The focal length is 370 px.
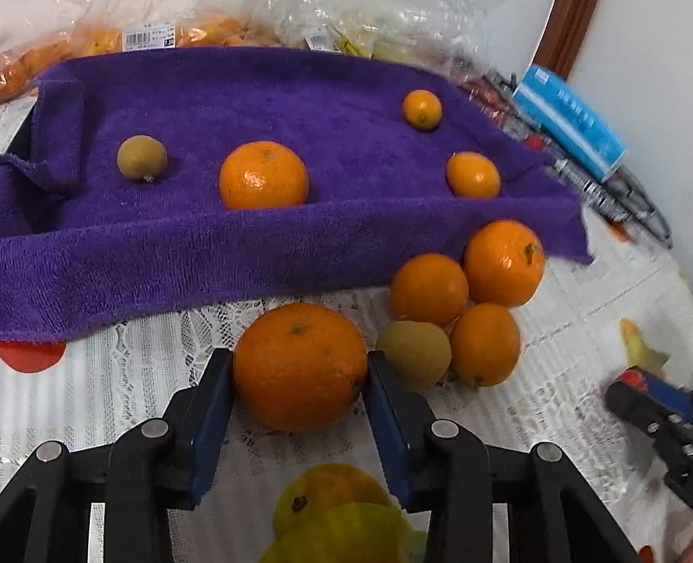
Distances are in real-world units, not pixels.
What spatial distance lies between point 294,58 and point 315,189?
5.93 inches

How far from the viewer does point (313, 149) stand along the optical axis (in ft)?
0.711

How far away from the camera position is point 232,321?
0.445 feet

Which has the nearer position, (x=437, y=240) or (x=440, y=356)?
(x=440, y=356)

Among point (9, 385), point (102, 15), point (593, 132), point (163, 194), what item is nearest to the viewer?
point (9, 385)

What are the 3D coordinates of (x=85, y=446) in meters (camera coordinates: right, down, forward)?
(-0.082, 0.056, 0.087)

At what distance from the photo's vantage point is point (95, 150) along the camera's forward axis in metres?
0.165

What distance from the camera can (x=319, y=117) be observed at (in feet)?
0.814

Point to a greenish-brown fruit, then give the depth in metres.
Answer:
(414,353), 0.124 metres

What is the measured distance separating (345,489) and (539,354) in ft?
0.401

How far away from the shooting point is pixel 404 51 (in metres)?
0.298

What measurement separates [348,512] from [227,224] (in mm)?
104

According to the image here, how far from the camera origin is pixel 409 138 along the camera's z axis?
26.2 cm

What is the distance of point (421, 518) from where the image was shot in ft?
0.343

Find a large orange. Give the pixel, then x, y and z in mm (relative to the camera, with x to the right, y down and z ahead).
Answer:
[300, 364], at (-12, 23, 100)

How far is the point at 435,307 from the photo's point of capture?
139 millimetres

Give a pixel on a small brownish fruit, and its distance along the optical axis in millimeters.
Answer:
(142, 157), 149 millimeters

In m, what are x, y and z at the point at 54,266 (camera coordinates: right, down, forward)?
(-0.093, -0.004, 0.089)

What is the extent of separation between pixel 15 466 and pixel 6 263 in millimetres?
70

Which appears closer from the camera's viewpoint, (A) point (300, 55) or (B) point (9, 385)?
(B) point (9, 385)

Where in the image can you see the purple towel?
(161, 242)
